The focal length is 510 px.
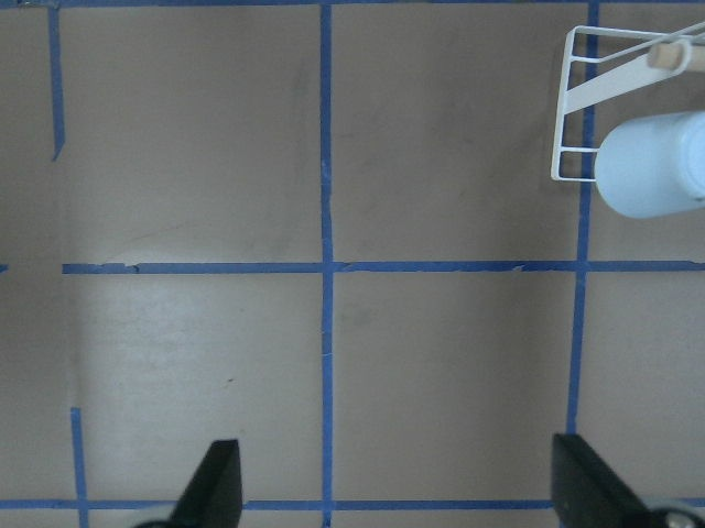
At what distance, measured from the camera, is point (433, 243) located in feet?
1.58

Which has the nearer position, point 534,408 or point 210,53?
point 210,53

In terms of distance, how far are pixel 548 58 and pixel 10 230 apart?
52.1 cm

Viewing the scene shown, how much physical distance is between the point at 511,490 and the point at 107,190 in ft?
1.61

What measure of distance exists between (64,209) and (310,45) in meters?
0.27

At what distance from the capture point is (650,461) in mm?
510

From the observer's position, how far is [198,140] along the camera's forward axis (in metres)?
0.47

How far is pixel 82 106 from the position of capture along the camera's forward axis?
0.46m

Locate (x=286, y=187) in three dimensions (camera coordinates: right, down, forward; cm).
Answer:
(-6.2, -7.3, 47.4)

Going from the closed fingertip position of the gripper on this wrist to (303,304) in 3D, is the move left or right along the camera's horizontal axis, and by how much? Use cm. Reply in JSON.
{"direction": "left", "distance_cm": 6.1}

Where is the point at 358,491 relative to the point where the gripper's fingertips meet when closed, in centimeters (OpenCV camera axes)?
(-0.8, 17.0, 35.5)

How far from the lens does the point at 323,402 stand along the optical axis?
50.2 cm

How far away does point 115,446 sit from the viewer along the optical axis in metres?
0.51

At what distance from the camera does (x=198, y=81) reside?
461 mm

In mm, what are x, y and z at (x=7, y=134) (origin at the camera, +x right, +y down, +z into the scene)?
(-319, -121, 467)

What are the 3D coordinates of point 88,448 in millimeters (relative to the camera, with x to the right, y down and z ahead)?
(-265, 182, 509)

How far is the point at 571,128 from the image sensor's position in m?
0.47

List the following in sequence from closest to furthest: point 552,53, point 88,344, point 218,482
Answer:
point 218,482
point 552,53
point 88,344

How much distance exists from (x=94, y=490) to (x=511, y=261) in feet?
1.55

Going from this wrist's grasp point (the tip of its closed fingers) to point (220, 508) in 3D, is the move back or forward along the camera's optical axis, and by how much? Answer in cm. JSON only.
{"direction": "back", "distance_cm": 3.5}

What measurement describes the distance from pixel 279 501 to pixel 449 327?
0.25 m

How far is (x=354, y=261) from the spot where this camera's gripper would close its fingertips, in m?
0.33

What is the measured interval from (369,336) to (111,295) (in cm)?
25.0

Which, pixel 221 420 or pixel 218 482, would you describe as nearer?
pixel 218 482

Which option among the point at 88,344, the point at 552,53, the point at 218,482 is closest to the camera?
the point at 218,482

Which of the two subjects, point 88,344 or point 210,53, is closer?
point 210,53

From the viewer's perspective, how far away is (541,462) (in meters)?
0.51
